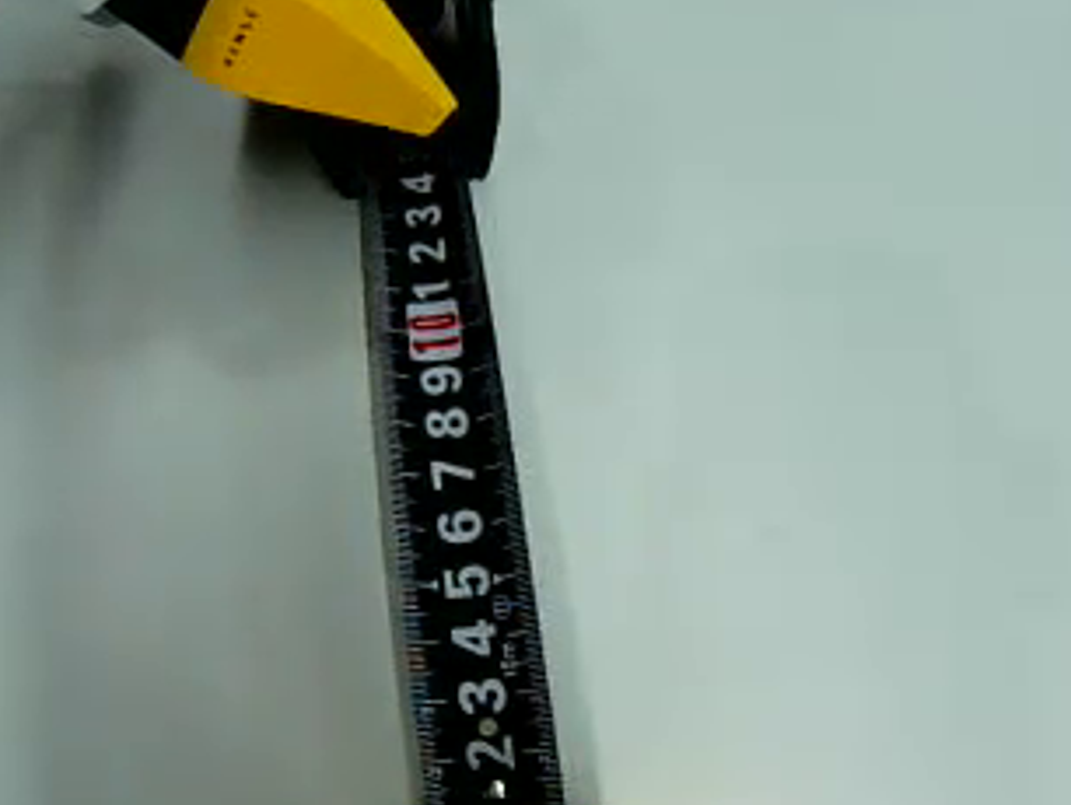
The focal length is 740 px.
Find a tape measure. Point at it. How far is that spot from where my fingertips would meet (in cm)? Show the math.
Where the fingertips would meet: pixel (531, 796), depth ≈ 12.5 cm
Tape measure: pixel (474, 666), depth ≈ 11.3 cm
Forward = object depth − fingertip depth = 11.3 − 12.5 = -1.2 cm
Right of the fingertips ≈ -1.0 cm
Down from the fingertips ≈ -2.9 cm
Total distance = √(forward² + right² + down²) = √((-1.2)² + (-1.0)² + (-2.9)²) = 3.3 cm
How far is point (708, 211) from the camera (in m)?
0.158
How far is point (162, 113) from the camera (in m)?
0.180
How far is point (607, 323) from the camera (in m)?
0.152
